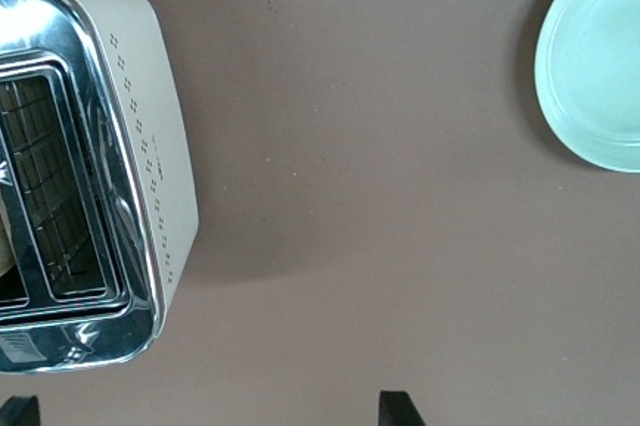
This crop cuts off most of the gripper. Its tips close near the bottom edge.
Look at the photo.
The lateral move that lines the hand up with the toaster at column 56, row 65 is 95 mm left.
The approach-axis offset between the TCP and the toaster at column 56, row 65 is 156 mm.
In the wrist view, the vertical jog that puts the tool tip in line with the toaster at column 56, row 65 is 117 mm up.
